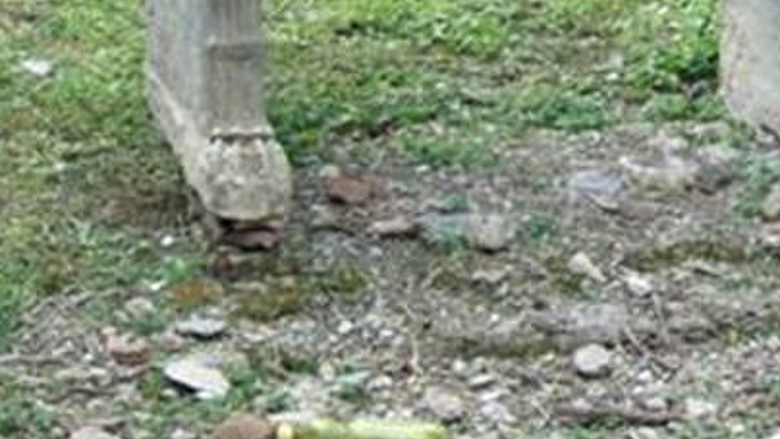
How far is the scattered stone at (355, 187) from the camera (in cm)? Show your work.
Opposite edges: (321, 189), (381, 189)
Real size ~ 13.1 cm
Apparent size = 381 - 321 = 60 px
Focal length ~ 3270 px
Depth = focal length * real size / apparent size = 3270 * 13.1 / 60 = 714.0 cm
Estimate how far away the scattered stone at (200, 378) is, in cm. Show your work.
Opposite edges: (166, 362), (228, 394)
Real size ~ 13.3 cm
Apparent size = sqrt((228 - 166)**2 + (394 - 362)**2) = 70 px
Depth = focal length * real size / apparent size = 3270 * 13.3 / 70 = 621.3 cm
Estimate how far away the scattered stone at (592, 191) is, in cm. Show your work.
Opposite edges: (567, 178), (627, 199)
Real size ~ 14.0 cm
Apparent size = sqrt((627 - 567)**2 + (199 - 178)**2) = 64 px
Depth = focal length * real size / apparent size = 3270 * 14.0 / 64 = 715.3 cm
